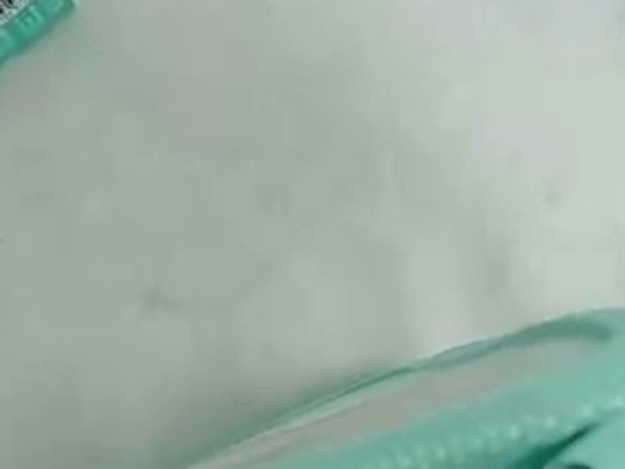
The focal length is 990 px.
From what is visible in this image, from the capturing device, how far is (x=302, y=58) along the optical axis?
0.990ft

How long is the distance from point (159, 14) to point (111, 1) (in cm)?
1.4

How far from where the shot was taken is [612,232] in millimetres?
291

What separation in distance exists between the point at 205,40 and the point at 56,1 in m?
0.042

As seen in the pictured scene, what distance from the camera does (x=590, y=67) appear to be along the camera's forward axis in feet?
0.980

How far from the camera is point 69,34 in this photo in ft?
0.994

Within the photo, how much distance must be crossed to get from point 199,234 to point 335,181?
43 mm

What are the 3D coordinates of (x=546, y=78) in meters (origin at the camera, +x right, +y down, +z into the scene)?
(0.070, -0.047, 0.299)

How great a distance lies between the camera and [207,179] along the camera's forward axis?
0.297 meters

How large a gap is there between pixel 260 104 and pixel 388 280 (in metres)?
0.064

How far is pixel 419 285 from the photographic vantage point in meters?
0.290

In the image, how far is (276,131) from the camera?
11.76 inches

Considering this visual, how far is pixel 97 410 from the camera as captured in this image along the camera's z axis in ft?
0.943

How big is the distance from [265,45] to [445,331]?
0.100 meters

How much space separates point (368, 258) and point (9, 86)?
0.115 metres

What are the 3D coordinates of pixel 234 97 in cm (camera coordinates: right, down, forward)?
(-2.3, -4.0, 30.1)

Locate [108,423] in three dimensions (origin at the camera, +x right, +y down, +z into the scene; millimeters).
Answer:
(-58, 54, 287)

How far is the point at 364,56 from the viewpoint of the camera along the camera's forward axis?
0.301m
